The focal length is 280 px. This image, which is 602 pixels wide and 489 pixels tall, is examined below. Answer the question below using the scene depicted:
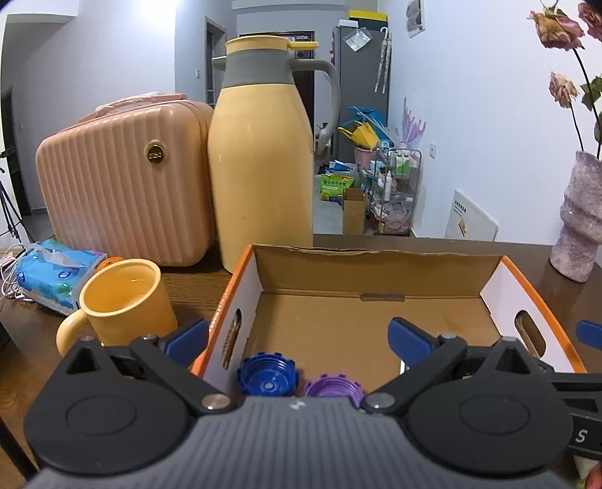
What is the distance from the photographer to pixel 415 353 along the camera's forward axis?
0.11 metres

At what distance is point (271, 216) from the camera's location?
0.35 meters

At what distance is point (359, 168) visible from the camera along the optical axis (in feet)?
8.44

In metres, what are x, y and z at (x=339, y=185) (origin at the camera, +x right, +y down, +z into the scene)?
(0.376, -0.617, 2.600)

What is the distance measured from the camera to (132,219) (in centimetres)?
34.2

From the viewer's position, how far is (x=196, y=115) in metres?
0.32

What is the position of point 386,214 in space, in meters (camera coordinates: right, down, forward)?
(0.652, -0.273, 2.017)

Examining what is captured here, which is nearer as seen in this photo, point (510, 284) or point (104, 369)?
point (104, 369)

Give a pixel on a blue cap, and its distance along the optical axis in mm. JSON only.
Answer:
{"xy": [267, 378], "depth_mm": 232}

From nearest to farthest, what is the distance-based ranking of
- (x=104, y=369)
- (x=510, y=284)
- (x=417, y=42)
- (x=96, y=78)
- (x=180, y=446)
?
1. (x=180, y=446)
2. (x=104, y=369)
3. (x=510, y=284)
4. (x=417, y=42)
5. (x=96, y=78)

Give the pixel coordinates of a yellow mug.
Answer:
(124, 301)

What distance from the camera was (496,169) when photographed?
930mm

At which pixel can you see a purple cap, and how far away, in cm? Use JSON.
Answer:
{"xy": [332, 388], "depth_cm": 21.9}

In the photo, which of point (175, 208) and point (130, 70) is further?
point (130, 70)

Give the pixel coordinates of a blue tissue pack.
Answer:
(53, 271)

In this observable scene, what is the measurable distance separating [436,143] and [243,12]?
397.7 cm

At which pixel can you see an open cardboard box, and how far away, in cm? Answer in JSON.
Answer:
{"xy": [376, 278], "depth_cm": 33.5}

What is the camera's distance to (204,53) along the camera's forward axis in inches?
99.24

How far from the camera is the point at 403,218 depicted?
201.1 cm

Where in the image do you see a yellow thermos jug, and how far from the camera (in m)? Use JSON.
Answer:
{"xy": [263, 158], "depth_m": 0.311}

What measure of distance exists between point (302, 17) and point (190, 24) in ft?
7.13

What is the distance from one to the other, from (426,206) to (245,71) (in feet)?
5.64

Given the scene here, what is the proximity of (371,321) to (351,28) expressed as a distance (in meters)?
2.93
